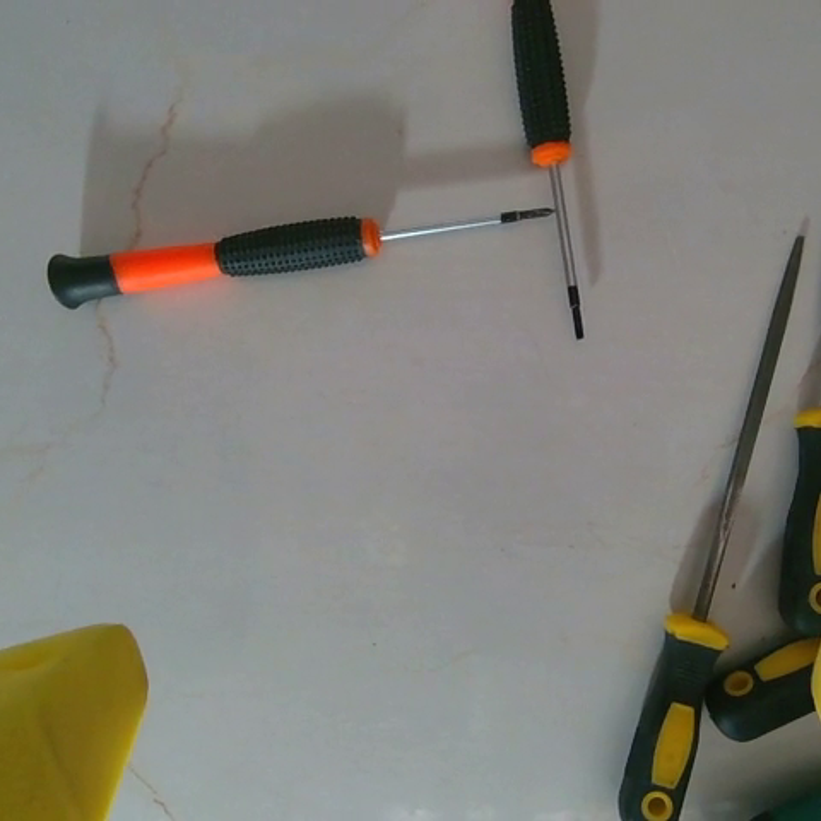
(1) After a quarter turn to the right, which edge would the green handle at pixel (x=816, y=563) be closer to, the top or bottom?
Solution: bottom
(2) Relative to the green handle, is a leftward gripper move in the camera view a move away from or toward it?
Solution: away from
